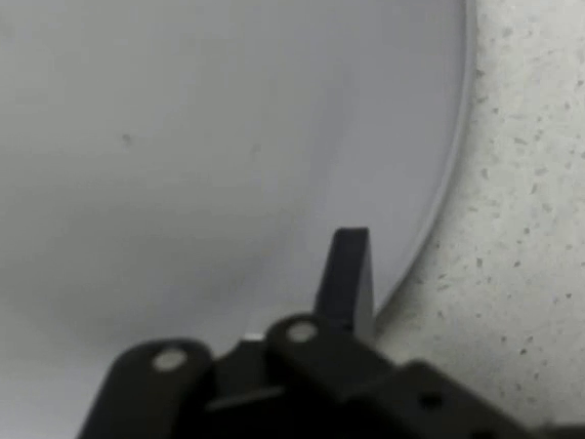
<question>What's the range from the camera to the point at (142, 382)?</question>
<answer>10.8 centimetres.</answer>
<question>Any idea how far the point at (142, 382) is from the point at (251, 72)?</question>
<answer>13.3 centimetres.</answer>
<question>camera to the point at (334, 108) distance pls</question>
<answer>22.5 centimetres.</answer>
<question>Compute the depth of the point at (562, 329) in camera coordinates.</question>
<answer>24.5 centimetres.</answer>
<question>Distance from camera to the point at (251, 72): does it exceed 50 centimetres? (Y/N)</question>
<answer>N.</answer>
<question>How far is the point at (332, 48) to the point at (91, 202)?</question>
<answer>8.5 centimetres.</answer>
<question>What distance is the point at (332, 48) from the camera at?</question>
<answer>21.9 centimetres.</answer>
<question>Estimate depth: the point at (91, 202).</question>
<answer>23.8 centimetres.</answer>
